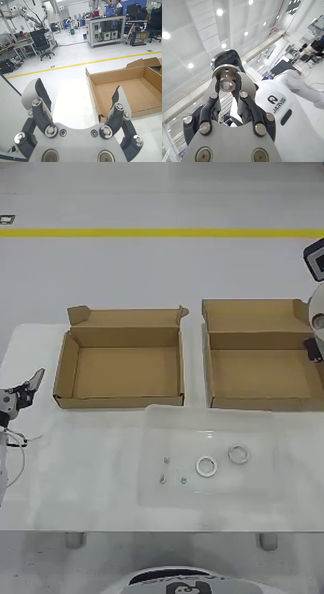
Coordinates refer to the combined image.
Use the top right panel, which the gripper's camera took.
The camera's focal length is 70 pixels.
Q1. What's the distance from my viewpoint to the point at (x=260, y=100) (m)? Number only.
A1. 0.30

Q2. Compare the metal flanged hub located at (x=222, y=68) with the point at (x=162, y=12): which one is closer to the camera?
A2. metal flanged hub located at (x=222, y=68)

Q3. Camera-to-point at (x=183, y=9) range (m)? Number only.
A3. 1.63

Q4. i need the depth for the point at (x=190, y=79)
I need it in m. Number only.
A4. 3.35

Q5. Is the gap between the camera and the point at (x=226, y=10) smaller than 1 m?
A5. no

